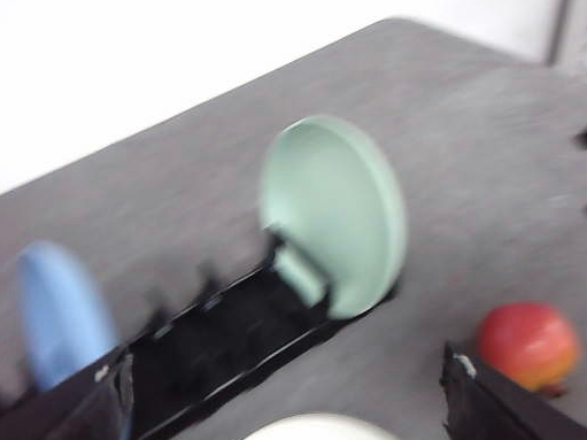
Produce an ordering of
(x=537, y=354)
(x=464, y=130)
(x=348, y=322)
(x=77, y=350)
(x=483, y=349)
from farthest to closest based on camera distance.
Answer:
(x=464, y=130)
(x=348, y=322)
(x=483, y=349)
(x=537, y=354)
(x=77, y=350)

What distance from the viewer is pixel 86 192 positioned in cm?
74.2

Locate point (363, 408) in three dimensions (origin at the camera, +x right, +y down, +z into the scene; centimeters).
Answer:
(6.5, 17.4, 47.9)

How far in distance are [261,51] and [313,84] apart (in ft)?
0.351

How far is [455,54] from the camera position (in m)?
0.930

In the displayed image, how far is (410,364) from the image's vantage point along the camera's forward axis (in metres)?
0.507

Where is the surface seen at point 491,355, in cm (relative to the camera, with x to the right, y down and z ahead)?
(17.6, 12.1, 46.6)

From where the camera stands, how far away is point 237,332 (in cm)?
51.2

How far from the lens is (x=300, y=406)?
0.485m

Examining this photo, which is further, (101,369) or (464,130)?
(464,130)

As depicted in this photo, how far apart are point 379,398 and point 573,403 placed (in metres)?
0.171

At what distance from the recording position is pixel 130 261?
63.9 centimetres

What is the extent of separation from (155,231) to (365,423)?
36.1cm

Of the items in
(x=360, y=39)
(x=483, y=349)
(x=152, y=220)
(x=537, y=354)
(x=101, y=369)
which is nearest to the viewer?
(x=101, y=369)

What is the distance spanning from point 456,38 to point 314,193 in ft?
1.932

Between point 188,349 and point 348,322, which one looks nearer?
point 188,349

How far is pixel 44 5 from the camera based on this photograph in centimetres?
67.0

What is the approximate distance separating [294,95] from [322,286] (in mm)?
462

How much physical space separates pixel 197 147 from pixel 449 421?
726 millimetres

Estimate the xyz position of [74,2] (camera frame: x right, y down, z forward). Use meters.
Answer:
(-0.286, -0.283, 0.690)

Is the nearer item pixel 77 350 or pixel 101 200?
pixel 77 350

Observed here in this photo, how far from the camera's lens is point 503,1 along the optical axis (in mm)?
1247

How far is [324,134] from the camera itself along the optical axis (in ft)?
1.634
